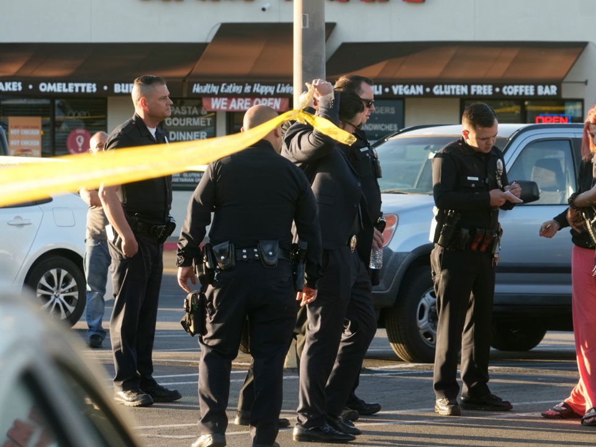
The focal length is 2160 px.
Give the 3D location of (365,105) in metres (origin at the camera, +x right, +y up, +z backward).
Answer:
(0.40, 0.71, -12.94)

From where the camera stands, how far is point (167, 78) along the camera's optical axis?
4182cm

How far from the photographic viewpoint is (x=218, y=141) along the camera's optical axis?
934 cm

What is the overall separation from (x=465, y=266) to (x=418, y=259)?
13.9 ft

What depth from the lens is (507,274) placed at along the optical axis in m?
18.1

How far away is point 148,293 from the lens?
14.4 meters

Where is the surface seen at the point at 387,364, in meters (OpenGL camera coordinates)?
(0.76, -1.19, -18.31)

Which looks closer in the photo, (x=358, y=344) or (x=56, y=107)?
(x=358, y=344)

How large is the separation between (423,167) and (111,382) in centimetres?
463

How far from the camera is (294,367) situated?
17.2m

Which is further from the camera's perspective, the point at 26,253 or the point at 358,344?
the point at 26,253

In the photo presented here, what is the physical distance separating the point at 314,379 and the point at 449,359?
190 cm

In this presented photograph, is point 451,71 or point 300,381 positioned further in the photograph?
point 451,71

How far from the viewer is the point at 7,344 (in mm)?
2470

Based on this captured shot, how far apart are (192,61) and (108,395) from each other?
130ft

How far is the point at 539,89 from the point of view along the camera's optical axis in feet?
130

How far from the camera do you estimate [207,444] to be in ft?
35.9

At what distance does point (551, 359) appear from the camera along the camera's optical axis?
19506mm

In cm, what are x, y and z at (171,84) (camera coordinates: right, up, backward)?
(-242, 266, -4142)

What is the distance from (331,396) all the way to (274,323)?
1.56 meters

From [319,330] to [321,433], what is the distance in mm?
582

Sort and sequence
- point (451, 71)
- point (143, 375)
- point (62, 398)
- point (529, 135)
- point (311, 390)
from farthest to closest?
point (451, 71)
point (529, 135)
point (143, 375)
point (311, 390)
point (62, 398)

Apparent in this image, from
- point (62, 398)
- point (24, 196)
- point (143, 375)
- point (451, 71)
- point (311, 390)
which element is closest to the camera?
point (62, 398)
